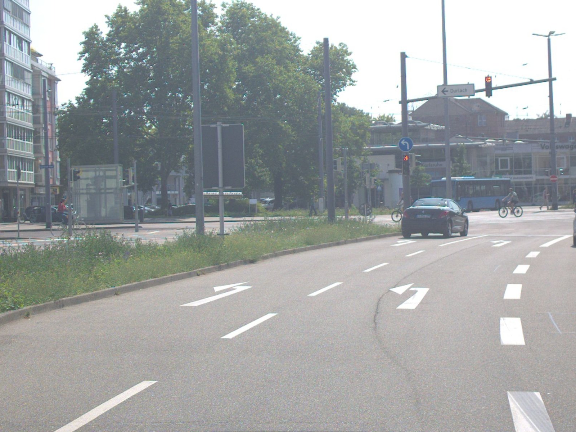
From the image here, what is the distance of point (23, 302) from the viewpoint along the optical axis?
15356 millimetres

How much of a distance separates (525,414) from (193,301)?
9933 mm

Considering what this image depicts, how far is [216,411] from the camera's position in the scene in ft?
29.4

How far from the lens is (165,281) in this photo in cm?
2116

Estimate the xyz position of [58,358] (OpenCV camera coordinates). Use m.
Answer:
(-2.18, 1.34, 11.72)

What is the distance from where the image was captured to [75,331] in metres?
14.0

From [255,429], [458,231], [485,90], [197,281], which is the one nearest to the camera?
[255,429]

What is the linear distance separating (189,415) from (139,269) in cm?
1213

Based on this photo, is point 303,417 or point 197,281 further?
point 197,281

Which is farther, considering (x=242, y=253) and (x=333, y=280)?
(x=242, y=253)

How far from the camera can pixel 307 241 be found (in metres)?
34.4

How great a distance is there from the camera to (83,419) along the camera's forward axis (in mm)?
8436

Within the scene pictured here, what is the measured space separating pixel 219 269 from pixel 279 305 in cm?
726

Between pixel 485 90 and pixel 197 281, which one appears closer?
pixel 197 281

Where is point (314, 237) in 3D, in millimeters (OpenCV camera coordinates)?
(751, 591, 34731)

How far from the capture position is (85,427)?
825 centimetres

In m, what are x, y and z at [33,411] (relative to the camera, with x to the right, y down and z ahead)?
(-1.82, 1.39, 8.84)

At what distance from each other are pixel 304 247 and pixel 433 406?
23.1m

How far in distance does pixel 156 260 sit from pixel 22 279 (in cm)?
559

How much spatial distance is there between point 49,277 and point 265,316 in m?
3.24

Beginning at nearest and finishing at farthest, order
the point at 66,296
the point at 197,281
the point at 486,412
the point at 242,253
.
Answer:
the point at 486,412 → the point at 66,296 → the point at 197,281 → the point at 242,253

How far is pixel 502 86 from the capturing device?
4911cm

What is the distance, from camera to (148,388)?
32.5 ft
